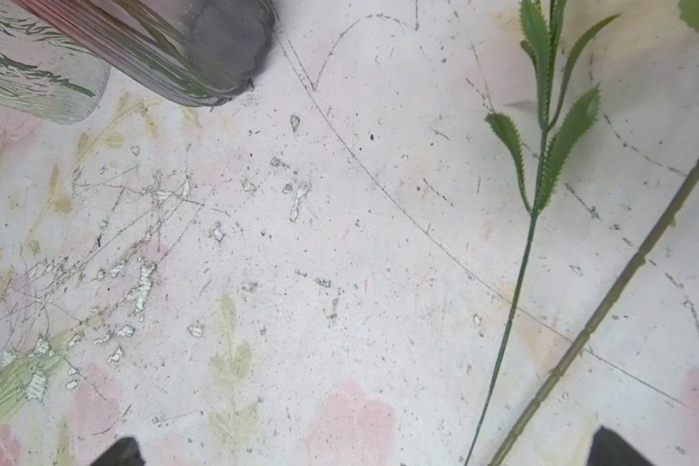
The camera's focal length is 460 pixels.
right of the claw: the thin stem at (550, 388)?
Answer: Yes.
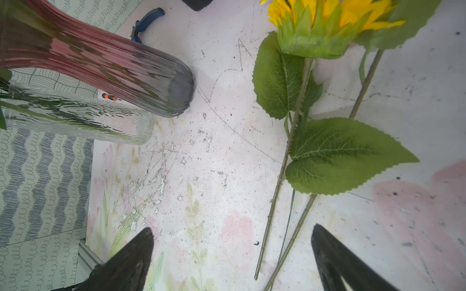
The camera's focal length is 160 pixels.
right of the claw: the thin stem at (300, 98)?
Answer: Yes.
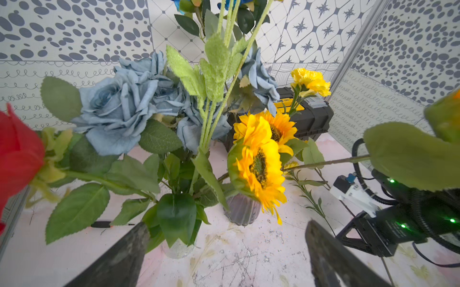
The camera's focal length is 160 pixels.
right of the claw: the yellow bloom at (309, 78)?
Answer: Yes.
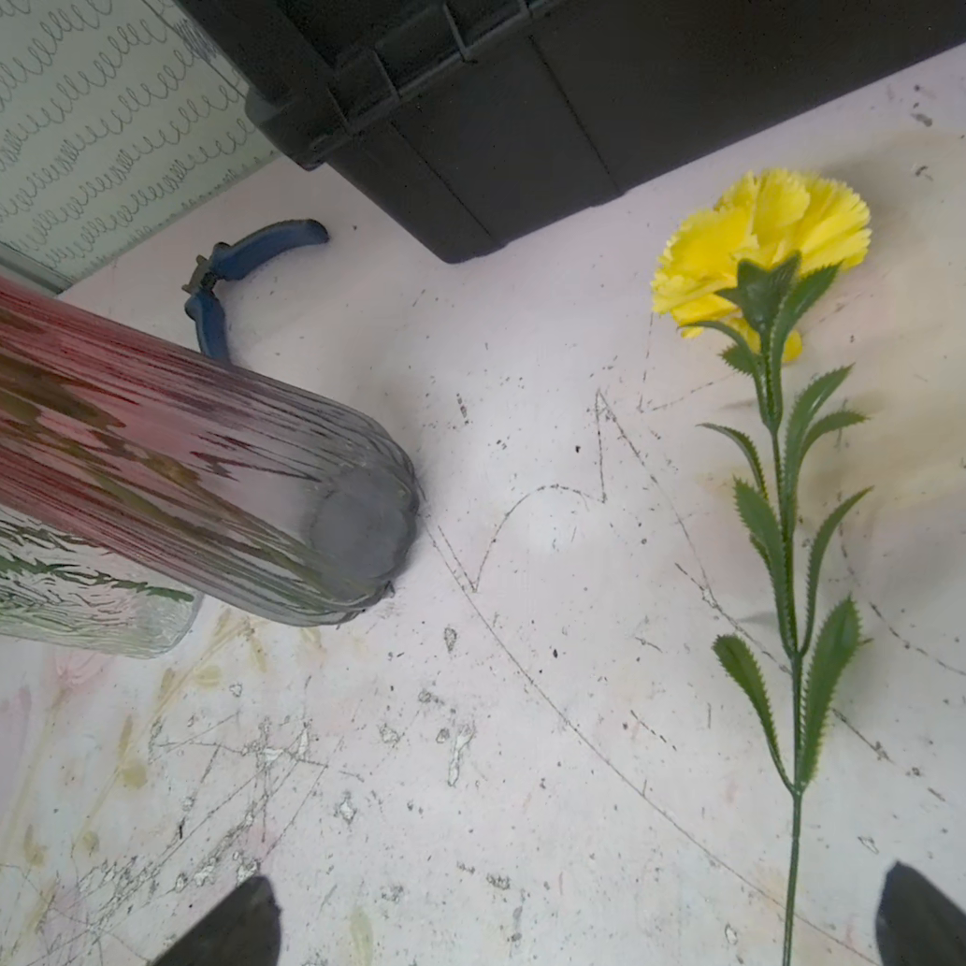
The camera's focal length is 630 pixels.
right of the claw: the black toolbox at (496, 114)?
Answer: No.
